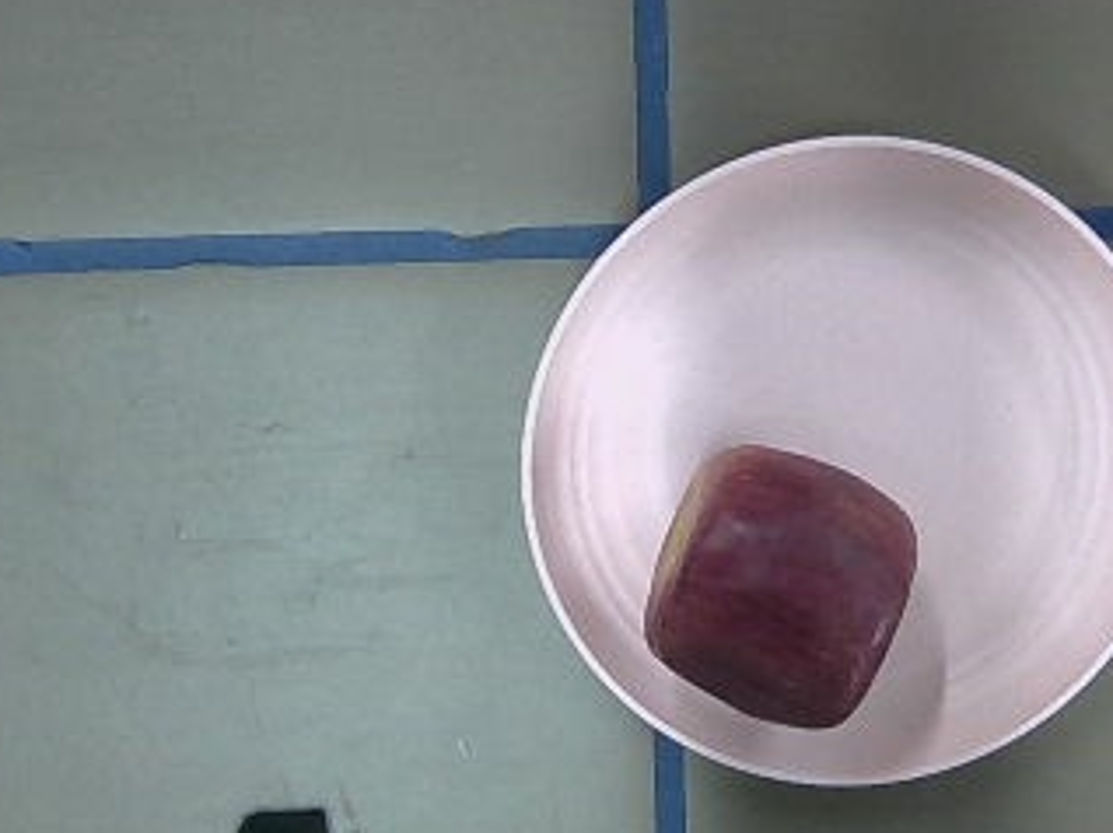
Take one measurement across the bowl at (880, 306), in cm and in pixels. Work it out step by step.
Physical span ≈ 19.6 cm
Opposite edges: (852, 138), (852, 782)
Span in the image = 782 − 138 = 644 px
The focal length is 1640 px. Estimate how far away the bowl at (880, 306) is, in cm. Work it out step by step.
Distance from the camera = focal length × physical span / span in the image = 1640 × 19.6 / 644 = 49.9 cm
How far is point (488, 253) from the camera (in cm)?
49.4
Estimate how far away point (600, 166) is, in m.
0.490
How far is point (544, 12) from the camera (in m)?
0.480
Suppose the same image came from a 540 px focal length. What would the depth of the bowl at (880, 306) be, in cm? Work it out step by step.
Distance from the camera = focal length × physical span / span in the image = 540 × 19.6 / 644 = 16.4 cm
